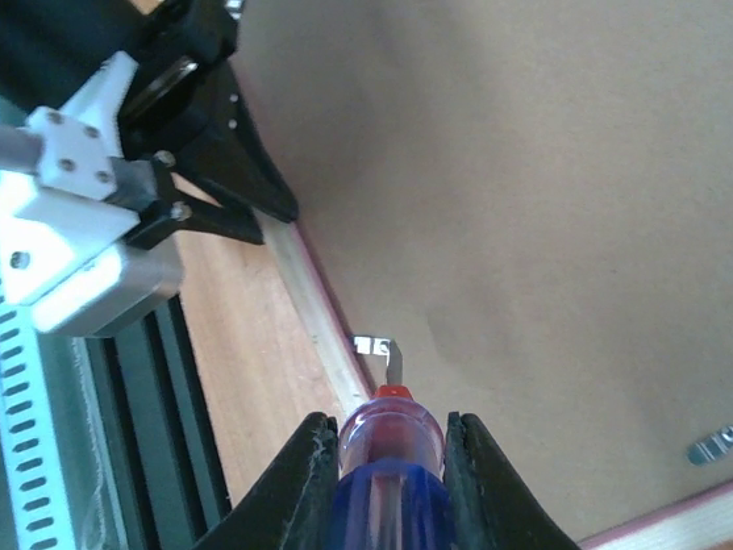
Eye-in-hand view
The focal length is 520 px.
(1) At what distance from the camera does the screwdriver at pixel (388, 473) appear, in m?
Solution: Roughly 0.085 m from the viewpoint.
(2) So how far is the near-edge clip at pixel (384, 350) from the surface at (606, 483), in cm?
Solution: Somewhere around 11.2 cm.
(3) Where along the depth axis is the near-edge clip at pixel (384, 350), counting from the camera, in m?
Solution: Depth: 0.249 m.
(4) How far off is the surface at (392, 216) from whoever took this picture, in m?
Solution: Approximately 0.255 m.
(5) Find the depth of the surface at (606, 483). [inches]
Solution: The depth is 8.6 in.
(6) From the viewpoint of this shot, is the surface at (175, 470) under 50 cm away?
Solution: yes
